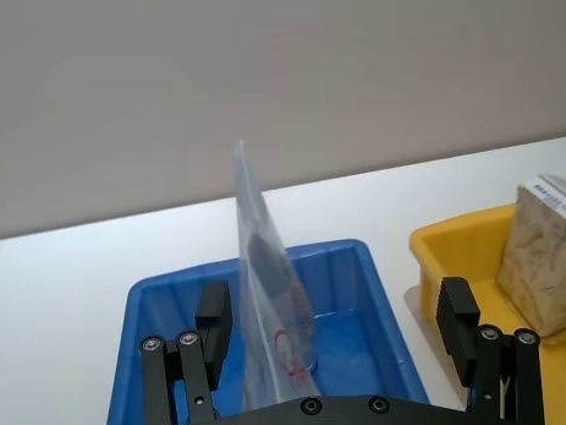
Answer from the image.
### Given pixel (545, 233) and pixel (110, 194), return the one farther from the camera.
pixel (110, 194)

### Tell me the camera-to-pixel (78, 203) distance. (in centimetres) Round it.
53 cm

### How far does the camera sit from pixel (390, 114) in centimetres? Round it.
55 cm

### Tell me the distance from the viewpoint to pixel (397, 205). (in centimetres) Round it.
53 cm

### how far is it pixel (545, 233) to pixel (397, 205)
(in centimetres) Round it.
21 cm

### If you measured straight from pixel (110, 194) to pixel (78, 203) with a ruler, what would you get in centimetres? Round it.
4 cm

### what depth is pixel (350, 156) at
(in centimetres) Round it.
57 cm

